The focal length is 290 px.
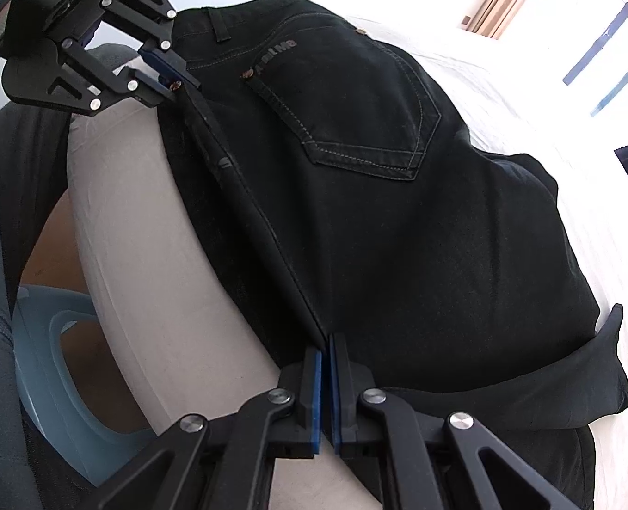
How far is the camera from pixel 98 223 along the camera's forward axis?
0.132m

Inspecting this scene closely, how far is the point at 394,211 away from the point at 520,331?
0.114 m

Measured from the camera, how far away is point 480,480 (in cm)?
3.9

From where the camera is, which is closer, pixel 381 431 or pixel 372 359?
pixel 381 431

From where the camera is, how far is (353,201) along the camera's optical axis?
0.167 meters

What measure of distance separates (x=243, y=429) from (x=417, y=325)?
0.383 ft

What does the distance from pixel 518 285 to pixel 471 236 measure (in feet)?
0.152

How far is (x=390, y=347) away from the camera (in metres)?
0.146

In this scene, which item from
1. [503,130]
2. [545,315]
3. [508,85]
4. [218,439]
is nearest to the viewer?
[218,439]

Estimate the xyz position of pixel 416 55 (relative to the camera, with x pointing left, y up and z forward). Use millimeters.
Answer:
(-132, 265, 286)

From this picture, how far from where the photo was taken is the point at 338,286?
0.156 metres

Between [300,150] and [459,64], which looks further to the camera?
[459,64]

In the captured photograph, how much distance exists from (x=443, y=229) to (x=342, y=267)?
6.7 cm

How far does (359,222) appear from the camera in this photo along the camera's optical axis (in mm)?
165

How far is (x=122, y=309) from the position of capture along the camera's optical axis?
0.131m

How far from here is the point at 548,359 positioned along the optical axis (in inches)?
5.35

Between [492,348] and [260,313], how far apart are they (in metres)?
0.139

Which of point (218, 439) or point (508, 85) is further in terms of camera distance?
point (508, 85)

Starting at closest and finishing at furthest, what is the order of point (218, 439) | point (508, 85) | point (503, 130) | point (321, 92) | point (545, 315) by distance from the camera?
point (218, 439), point (545, 315), point (321, 92), point (503, 130), point (508, 85)

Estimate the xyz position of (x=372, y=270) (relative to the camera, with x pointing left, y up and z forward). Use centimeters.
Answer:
(-3.4, -0.9, 16.0)

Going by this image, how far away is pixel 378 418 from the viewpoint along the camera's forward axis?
0.068 meters

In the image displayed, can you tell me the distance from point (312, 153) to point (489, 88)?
348 mm

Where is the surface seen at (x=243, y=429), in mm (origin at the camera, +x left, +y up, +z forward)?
(18, -44, 61)
